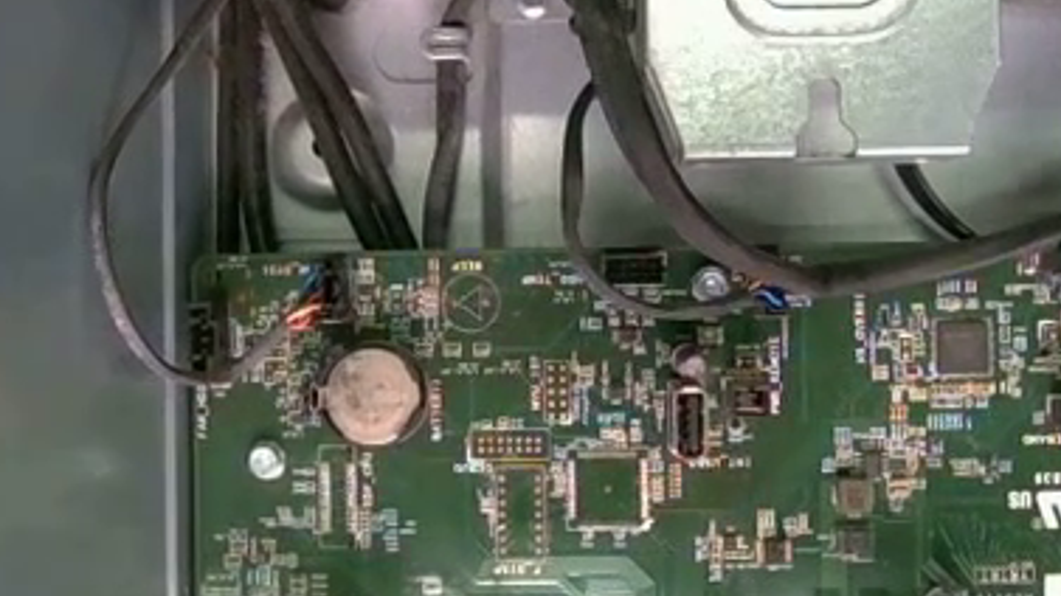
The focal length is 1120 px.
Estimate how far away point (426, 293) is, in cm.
23.6
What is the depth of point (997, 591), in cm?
22.9
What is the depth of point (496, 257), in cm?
23.5
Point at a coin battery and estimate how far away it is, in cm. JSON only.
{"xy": [375, 392], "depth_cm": 22.9}
